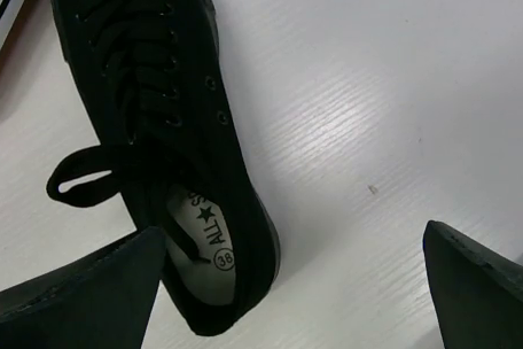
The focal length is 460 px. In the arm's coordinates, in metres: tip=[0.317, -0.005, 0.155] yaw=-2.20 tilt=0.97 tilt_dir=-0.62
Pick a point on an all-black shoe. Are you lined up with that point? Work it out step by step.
All-black shoe: at (134, 10)
Going straight down, the gripper lands at: (307, 229)
Error right in the image ≈ -0.085 m
Error up in the image ≈ 0.114 m
Image right, in the arm's axes = (cos(yaw), sin(yaw)) = (cos(-2.20), sin(-2.20)) = (-0.589, -0.808)
Image up, in the arm's axes = (-sin(yaw), cos(yaw)) = (0.808, -0.589)
Move = error right × image right + error up × image up = -0.085 × (-0.589, -0.808) + 0.114 × (0.808, -0.589) = (0.142, 0.002) m
New position = tip + move = (0.317, -0.005) + (0.142, 0.002) = (0.459, -0.003) m
Length of the move = √(0.142² + 0.002²) = 0.142 m
Lined up (within 0.02 m)? 0.142 ≥ 0.02, so no
